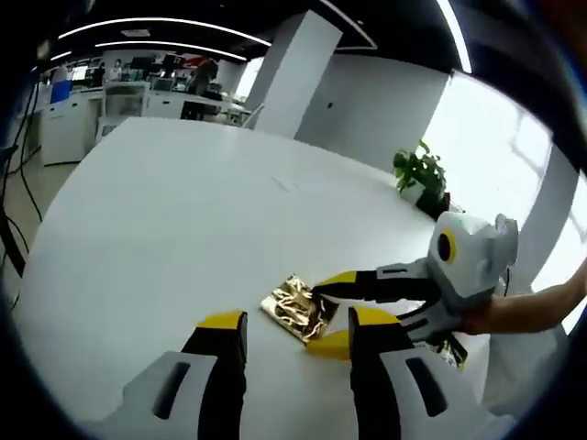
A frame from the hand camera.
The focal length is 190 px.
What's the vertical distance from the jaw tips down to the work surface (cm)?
Approximately 5.5 centimeters.
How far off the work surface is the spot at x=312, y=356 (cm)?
Approximately 0.0 centimeters.
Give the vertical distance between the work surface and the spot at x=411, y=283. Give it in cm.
Approximately 7.0 centimeters.
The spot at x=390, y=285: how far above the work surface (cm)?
Approximately 5.7 centimeters.
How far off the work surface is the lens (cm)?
Approximately 15.7 centimeters.
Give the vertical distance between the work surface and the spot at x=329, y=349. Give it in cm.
Approximately 2.4 centimeters.
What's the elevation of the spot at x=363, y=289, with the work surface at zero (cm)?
Approximately 3.8 centimeters.
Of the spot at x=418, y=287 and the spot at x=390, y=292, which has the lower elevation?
The spot at x=390, y=292.
